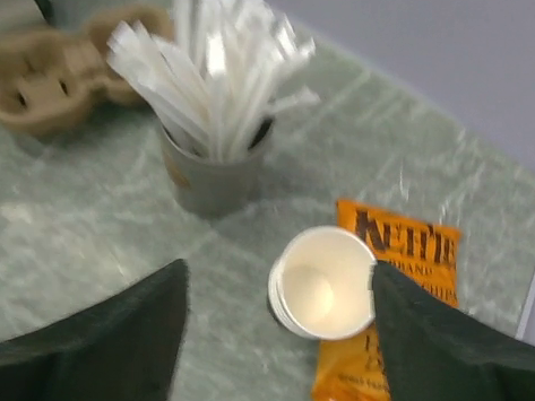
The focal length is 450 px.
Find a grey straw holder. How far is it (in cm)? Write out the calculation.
Position in the image: (208, 189)
Endpoints: (167, 172), (261, 166)
Apparent size = √((261 − 167)² + (172 − 166)²) = 94 px
Actual size ≈ 9.7 cm
Distance from the camera = focal length × actual size ÷ apparent size = 450 × 9.7 ÷ 94 = 46.4 cm
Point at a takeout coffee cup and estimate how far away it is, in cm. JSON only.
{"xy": [318, 282], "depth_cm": 46.4}
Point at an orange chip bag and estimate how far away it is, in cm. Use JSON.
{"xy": [351, 395], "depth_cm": 47.8}
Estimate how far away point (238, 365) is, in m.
0.48
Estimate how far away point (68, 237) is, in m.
0.48
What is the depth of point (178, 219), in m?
0.52
